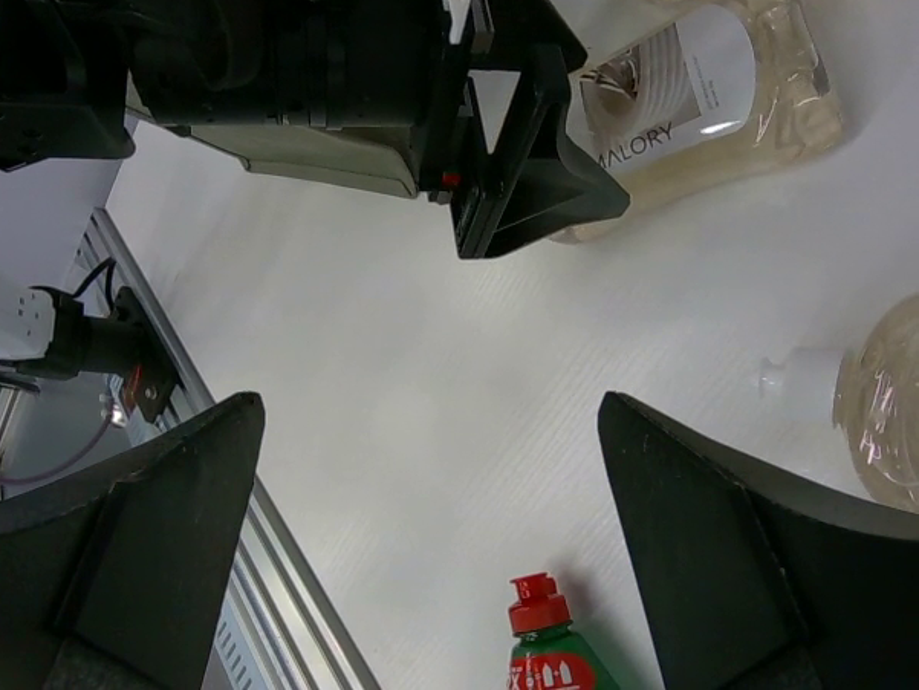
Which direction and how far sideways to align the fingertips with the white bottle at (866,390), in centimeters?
Roughly 15.7cm right.
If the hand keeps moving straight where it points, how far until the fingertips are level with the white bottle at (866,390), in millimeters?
Around 38mm to go.
